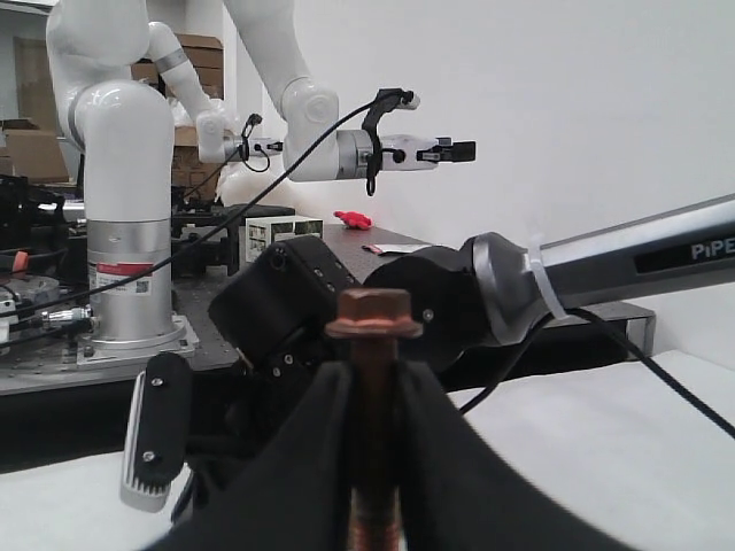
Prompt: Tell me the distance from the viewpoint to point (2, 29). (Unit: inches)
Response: Looks like 139.9 inches.

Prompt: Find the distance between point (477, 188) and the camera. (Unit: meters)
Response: 1.340 meters.

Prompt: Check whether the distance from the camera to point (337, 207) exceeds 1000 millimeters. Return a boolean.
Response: true

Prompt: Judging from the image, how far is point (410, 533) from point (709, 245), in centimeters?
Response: Just about 26.0 centimeters.

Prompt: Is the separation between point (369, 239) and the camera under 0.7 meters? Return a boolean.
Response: false

